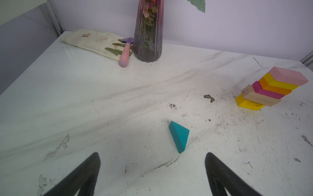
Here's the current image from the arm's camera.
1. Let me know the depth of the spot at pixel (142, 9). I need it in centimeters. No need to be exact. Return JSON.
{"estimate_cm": 30}
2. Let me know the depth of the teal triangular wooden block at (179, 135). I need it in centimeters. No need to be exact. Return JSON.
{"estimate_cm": 22}
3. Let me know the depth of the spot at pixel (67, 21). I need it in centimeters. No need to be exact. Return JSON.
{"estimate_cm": 45}
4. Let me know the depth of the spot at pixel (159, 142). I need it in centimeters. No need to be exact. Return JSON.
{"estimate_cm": 23}
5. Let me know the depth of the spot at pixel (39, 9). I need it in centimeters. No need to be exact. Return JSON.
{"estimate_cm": 38}
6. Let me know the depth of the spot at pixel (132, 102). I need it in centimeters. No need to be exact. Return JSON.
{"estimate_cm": 29}
